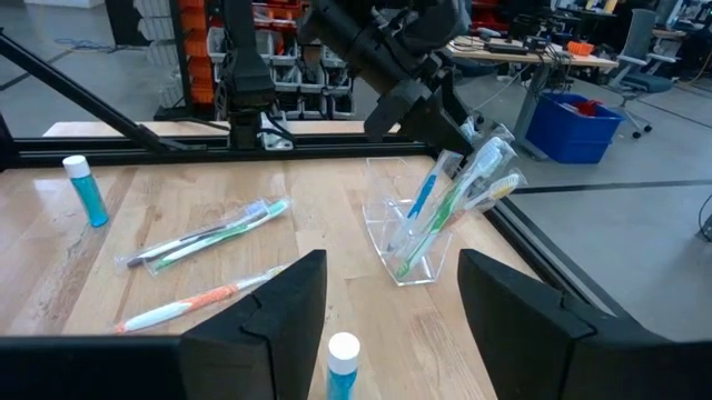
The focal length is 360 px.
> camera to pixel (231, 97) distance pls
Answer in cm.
57.0 centimeters.
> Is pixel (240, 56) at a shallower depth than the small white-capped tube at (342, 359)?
No.
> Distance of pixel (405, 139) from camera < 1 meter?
Yes.
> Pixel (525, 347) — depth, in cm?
7.1 centimeters.
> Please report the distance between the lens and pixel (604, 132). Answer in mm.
2712 millimeters.
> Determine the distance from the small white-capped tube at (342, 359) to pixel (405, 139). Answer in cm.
56.2 centimeters.
